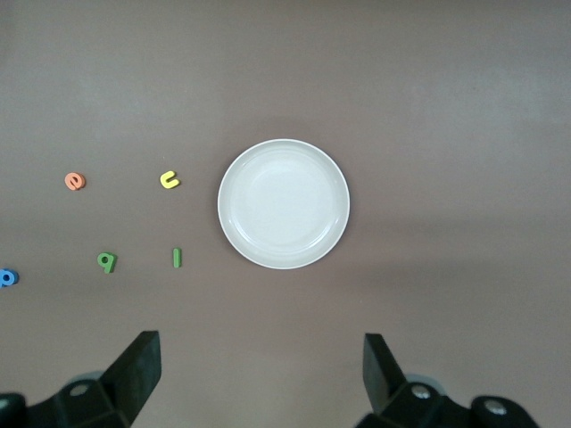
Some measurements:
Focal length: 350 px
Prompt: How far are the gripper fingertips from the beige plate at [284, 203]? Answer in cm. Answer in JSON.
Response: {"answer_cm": 38.2}

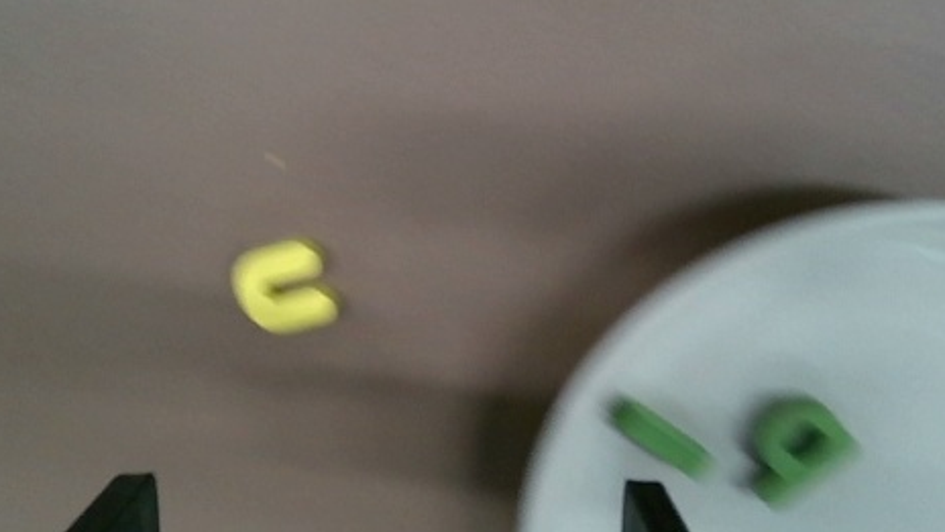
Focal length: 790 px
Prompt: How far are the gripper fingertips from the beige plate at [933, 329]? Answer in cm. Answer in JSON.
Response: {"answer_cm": 16.2}

